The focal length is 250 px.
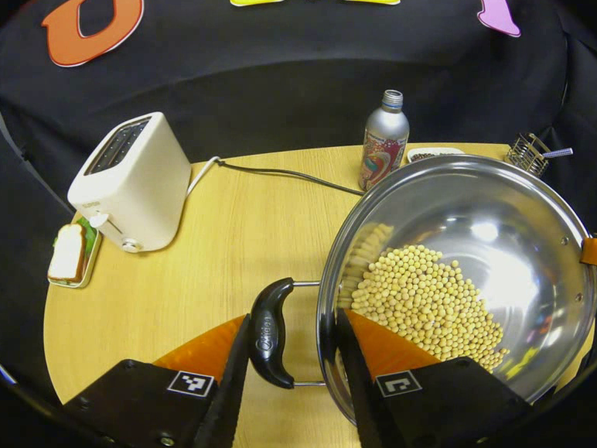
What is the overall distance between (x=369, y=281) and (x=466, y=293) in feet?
0.351

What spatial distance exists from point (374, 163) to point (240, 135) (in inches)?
14.06

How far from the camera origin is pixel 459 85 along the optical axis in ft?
1.347

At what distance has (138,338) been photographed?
26.6 cm

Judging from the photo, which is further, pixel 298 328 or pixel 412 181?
pixel 298 328

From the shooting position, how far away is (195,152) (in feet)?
1.842

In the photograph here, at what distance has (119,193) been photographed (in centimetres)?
25.3

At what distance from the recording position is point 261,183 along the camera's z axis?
17.26 inches

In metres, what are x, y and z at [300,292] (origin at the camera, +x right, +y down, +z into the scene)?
(0.002, 0.099, 0.306)

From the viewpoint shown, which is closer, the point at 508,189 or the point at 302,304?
the point at 508,189

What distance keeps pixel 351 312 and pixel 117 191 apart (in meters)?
0.302

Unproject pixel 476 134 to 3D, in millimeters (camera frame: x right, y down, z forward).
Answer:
(488, -271, 505)

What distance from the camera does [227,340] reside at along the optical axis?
113 millimetres

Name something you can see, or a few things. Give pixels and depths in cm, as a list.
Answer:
- toaster (131, 181): 26.6 cm

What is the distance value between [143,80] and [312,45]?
0.373 meters

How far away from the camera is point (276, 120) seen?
0.528m

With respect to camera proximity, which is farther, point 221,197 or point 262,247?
point 221,197

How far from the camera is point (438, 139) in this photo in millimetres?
560
